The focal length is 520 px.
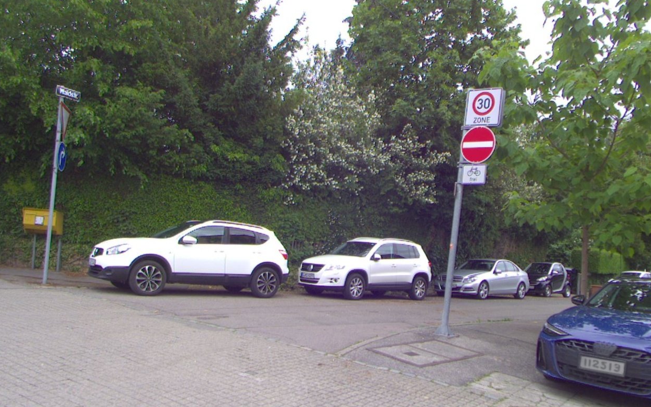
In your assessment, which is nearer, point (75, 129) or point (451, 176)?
point (75, 129)

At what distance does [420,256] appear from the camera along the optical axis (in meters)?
15.0

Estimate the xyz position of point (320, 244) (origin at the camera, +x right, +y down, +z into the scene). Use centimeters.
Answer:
(-15, 120, 1543)

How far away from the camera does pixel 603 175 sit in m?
9.18

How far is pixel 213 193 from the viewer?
1409 centimetres

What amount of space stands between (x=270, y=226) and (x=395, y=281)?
12.4ft

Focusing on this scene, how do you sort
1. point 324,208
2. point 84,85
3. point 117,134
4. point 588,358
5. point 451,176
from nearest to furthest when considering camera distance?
point 588,358
point 117,134
point 84,85
point 324,208
point 451,176

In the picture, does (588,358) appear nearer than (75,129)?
Yes

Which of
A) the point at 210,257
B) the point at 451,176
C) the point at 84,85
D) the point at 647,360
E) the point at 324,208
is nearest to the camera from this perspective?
the point at 647,360

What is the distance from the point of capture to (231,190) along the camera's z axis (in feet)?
46.6

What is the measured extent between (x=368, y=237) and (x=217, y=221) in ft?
16.3

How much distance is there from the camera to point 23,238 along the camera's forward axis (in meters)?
13.9

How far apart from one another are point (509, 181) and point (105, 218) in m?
13.8

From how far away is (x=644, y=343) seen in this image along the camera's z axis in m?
5.14

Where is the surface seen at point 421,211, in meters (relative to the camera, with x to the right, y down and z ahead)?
(3.17, 0.25, 16.95)

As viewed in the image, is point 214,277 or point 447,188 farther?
point 447,188

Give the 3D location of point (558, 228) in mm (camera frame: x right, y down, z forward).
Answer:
(4005, 400, 8685)

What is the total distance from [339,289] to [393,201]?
452 centimetres

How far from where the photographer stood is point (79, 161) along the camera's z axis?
44.2ft

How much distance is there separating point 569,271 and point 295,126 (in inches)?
832

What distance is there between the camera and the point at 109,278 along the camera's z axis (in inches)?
395

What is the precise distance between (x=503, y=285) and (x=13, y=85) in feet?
49.6

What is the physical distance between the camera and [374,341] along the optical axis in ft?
24.5
